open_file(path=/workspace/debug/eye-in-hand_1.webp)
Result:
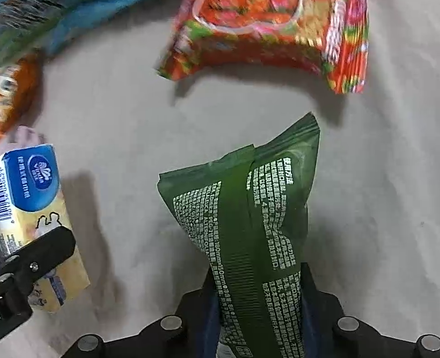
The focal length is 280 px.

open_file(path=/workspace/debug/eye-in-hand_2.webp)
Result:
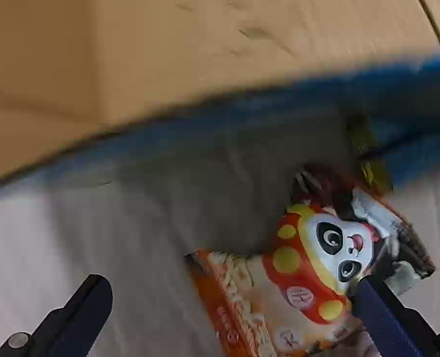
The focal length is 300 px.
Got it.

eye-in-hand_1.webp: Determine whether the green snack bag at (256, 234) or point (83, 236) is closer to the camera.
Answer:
the green snack bag at (256, 234)
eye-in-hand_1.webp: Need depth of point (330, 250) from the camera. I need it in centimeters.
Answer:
Roughly 13.1cm.
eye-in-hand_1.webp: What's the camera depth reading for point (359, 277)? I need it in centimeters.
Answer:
12.3cm or so.
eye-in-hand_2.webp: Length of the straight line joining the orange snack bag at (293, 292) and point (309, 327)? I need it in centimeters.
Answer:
About 2.1cm apart.
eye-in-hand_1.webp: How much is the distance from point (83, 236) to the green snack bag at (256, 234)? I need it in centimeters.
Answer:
roughly 15.0cm
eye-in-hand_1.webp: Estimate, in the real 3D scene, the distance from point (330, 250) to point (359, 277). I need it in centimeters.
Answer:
About 2.2cm apart.
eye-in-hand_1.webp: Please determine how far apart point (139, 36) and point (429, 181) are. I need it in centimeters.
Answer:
Straight line: 20.5cm.
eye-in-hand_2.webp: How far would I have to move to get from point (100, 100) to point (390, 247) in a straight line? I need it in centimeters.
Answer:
My estimate is 18.3cm.
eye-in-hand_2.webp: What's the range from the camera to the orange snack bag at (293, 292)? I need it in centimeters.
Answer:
Approximately 13.0cm.
